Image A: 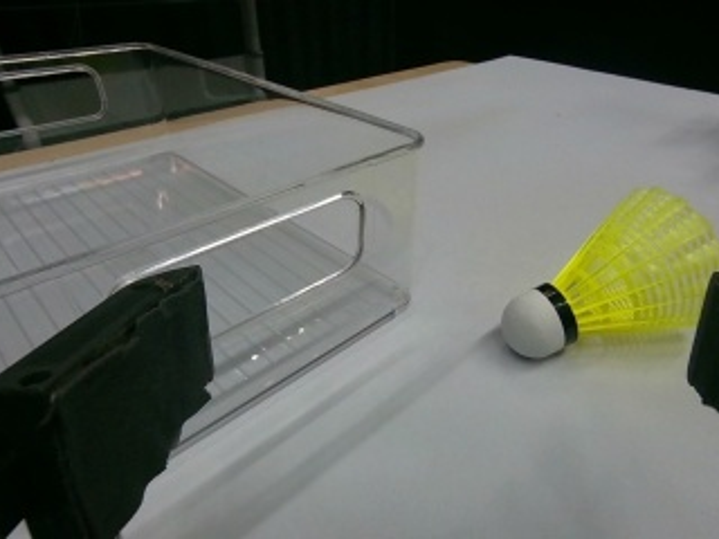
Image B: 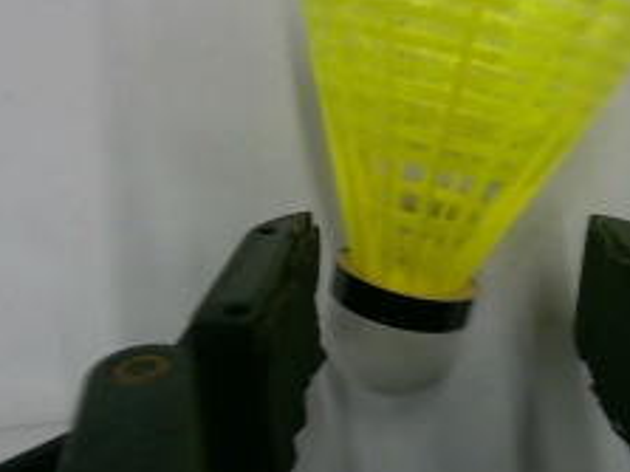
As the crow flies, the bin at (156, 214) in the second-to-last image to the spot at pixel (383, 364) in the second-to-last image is 18.3 centimetres.
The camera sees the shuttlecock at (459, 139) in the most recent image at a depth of 9.0 centimetres.
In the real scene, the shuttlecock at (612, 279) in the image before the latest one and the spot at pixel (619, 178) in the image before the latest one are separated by 20.0 centimetres, point to point.
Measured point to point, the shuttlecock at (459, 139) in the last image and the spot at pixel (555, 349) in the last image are 5.6 centimetres apart.
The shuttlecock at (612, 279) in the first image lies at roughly 18.1 centimetres from the camera.
